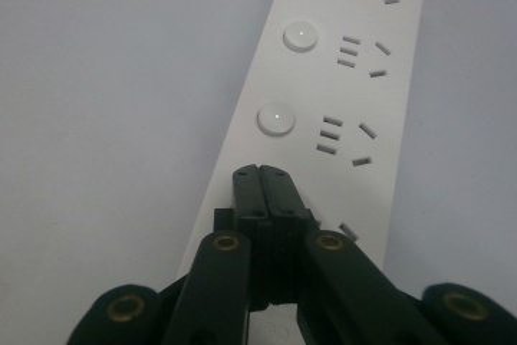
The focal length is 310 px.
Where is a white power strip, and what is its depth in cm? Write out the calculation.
Location: (318, 121)
Endpoints: (229, 127), (399, 151)
Size in pixels = sqrt((399 - 229)^2 + (151 - 127)^2) = 172 px
True size ≈ 6.5 cm
Depth = focal length * true size / size in pixels = 310 * 6.5 / 172 = 11.7 cm
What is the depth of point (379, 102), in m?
0.123
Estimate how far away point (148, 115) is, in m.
0.152
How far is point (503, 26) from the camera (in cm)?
17.7
